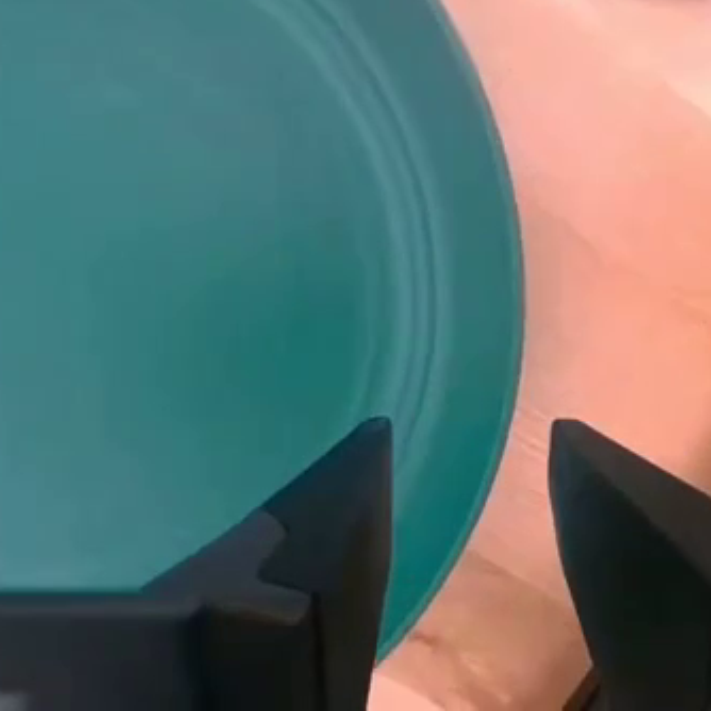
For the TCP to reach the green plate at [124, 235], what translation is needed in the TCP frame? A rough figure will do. left by 86 mm / up by 14 mm / forward by 83 mm
